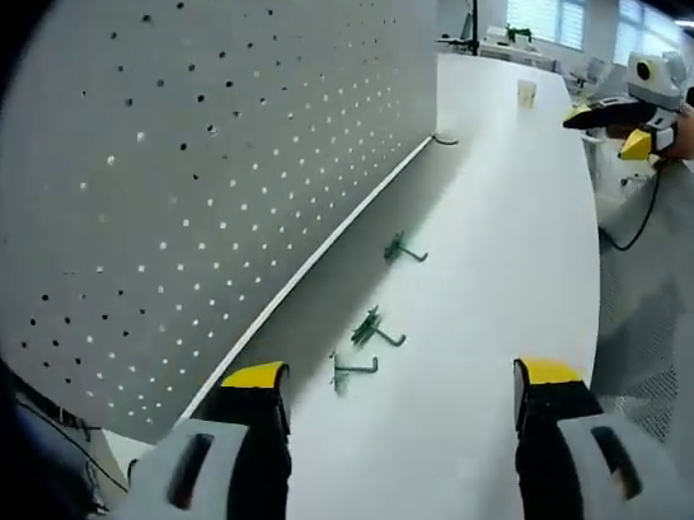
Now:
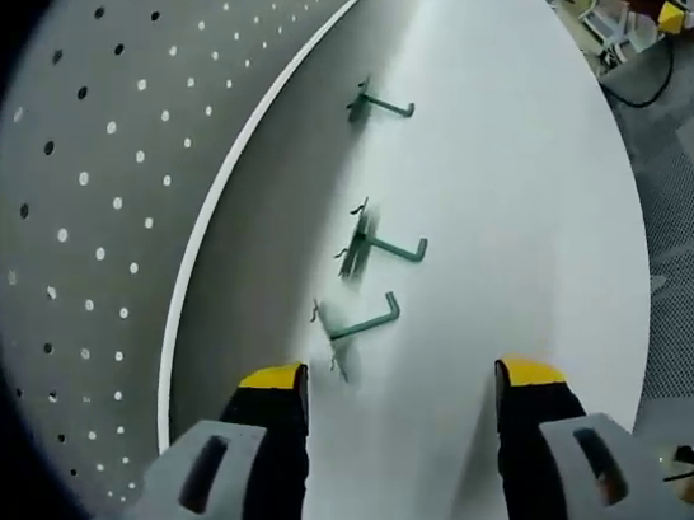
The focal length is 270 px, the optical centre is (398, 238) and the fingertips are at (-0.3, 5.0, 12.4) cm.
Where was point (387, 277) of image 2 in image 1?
[378, 351]
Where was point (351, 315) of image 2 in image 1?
[350, 362]
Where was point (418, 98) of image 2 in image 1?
[438, 246]
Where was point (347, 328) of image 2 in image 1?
[345, 367]
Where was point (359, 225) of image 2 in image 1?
[369, 318]
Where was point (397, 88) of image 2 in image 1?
[422, 238]
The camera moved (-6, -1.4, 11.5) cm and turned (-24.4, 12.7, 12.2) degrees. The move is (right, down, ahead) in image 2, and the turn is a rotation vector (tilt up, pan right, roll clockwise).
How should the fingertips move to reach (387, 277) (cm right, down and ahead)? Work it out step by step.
Same point in image 1: (378, 351)
Lens distortion: small
Without the rotation = (378, 351) rotated by (24.4, -12.7, -12.2) degrees = (331, 240)
Parallax in x = 331 - 387 = -56 px
Pixels from centre = 331 - 398 = -67 px
Depth = (focal length * move right - pixels from centre * move ahead) / parallax = (270 * (-6) - (-67) * 11.5) / (-56) = (-1620 - (-770.5)) / (-56) = -849.5 / (-56) = 15.2 cm
Right of the camera = (x - centre x) * depth / focal length = (387 - 398) * 15.2 / 270 = -0.6 cm
Down from the camera = (y - centre y) * depth / focal length = (277 - 238) * 15.2 / 270 = 2.2 cm
Offset = (right, down, depth) - fingertips = (-0.6, 2.2, 15.2) - (-0.3, 5.0, 12.4) = (-0.3, -2.8, 2.8) cm
Between the fingers? no
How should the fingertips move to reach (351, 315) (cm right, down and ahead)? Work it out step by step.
Same point in image 1: (350, 362)
Lens distortion: too large to triangulate
Depth by eye: about 14.0 cm
Right of the camera: about -2.6 cm
Down from the camera: about 4.2 cm
Offset = (right, down, depth) - fingertips = (-2.6, 4.2, 14.0) - (-0.3, 5.0, 12.4) = (-2.3, -0.8, 1.6) cm
Between the fingers? no
